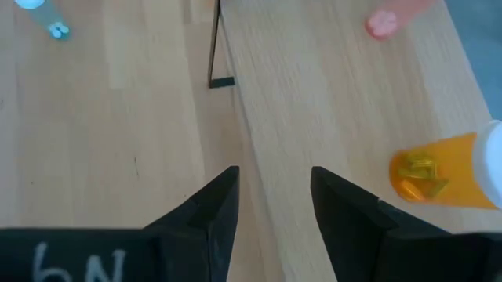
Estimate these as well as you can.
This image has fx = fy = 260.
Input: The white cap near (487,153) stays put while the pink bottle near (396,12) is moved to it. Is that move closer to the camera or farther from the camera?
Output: Closer
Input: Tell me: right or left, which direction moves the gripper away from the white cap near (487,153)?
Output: Left
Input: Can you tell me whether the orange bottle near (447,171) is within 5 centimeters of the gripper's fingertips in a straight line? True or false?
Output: False
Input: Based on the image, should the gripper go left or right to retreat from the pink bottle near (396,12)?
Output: Left
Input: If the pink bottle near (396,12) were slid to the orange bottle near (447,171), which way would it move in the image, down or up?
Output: Down
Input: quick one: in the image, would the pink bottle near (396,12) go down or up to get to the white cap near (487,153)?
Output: Down
